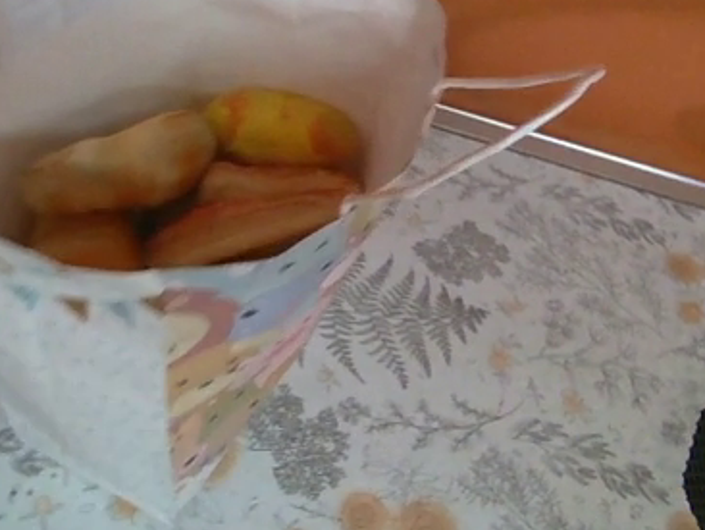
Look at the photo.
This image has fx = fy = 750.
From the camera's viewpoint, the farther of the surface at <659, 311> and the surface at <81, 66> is the surface at <659, 311>.
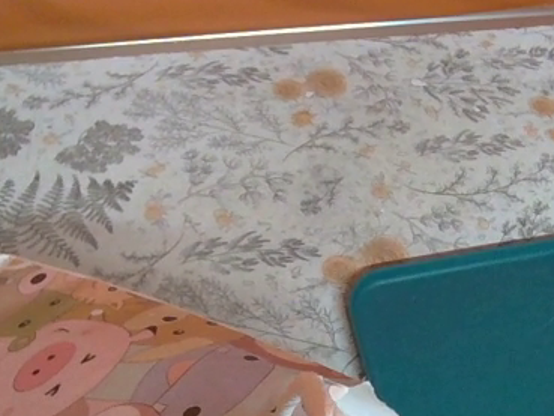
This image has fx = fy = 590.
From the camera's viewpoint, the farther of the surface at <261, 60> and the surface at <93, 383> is the surface at <261, 60>.
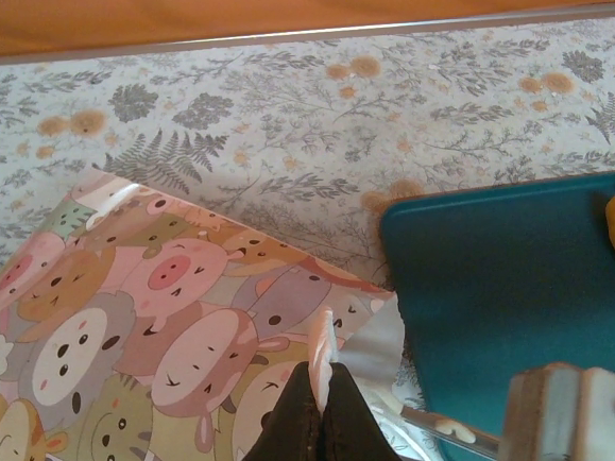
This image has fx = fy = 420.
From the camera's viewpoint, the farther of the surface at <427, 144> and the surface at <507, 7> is the surface at <507, 7>.
